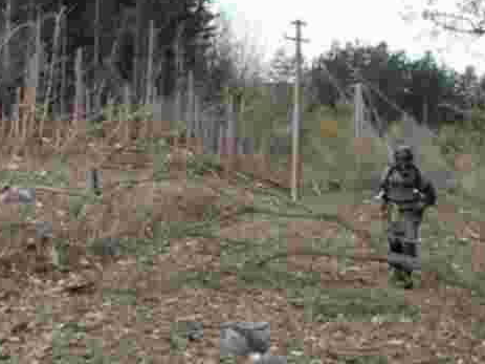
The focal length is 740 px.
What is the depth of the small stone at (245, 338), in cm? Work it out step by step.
Endpoints: (220, 338), (270, 338)
Actual size ~ 35.9 cm
Size in pixels = 270 - 220 = 50 px
Distance from the camera = focal length * actual size / size in pixels = 740 * 35.9 / 50 = 531.3 cm
